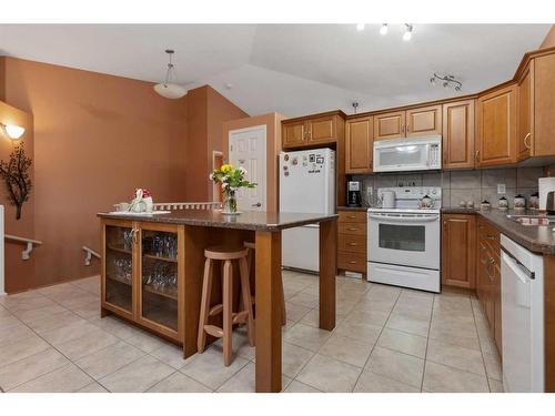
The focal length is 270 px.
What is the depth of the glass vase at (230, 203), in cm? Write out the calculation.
Edges: (230, 189), (230, 214)
Actual size ≈ 18.9 cm
Apparent size = 214 - 189 = 25 px
Depth = focal length · actual size / apparent size = 270 · 18.9 / 25 = 204.1 cm
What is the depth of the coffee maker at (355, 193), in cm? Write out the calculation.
Edges: (354, 180), (354, 207)
Actual size ≈ 35.8 cm
Apparent size = 207 - 180 = 27 px
Depth = focal length · actual size / apparent size = 270 · 35.8 / 27 = 358.0 cm
